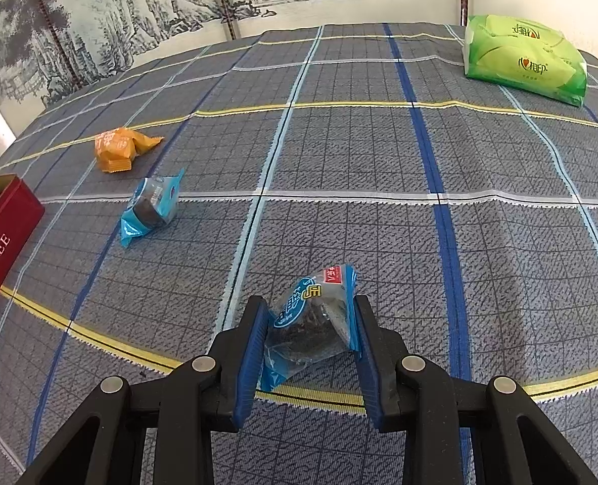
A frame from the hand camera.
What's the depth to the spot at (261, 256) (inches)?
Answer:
It's about 6.2 in away.
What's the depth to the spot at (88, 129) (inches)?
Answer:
It's about 13.5 in away.
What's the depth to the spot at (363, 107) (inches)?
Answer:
It's about 9.1 in away.
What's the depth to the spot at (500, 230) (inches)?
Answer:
It's about 5.5 in away.
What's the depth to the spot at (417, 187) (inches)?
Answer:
It's about 6.6 in away.
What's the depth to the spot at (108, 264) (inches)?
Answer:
It's about 6.8 in away.
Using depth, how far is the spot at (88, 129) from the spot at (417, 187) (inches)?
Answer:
My estimate is 16.7 in.
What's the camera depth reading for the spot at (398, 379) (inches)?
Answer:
Depth: 3.0 in.
